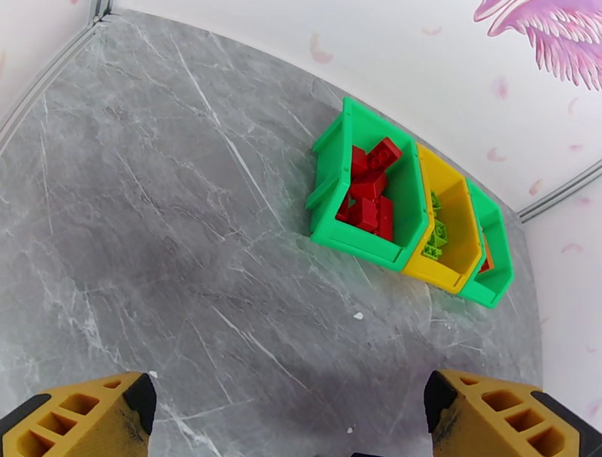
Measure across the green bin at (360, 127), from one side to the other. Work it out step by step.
Physical size ~ 13.9 cm
Edges: (317, 164), (426, 204)
Size in the image = sqrt((426 - 317)**2 + (204 - 164)**2) = 116 px
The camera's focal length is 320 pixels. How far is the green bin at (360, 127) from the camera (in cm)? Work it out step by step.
Depth = focal length * physical size / size in the image = 320 * 13.9 / 116 = 38.3 cm
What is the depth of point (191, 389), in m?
0.228
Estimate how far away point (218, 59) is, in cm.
39.6
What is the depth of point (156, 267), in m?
0.256
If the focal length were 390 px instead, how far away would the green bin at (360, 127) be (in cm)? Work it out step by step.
Depth = focal length * physical size / size in the image = 390 * 13.9 / 116 = 46.7 cm
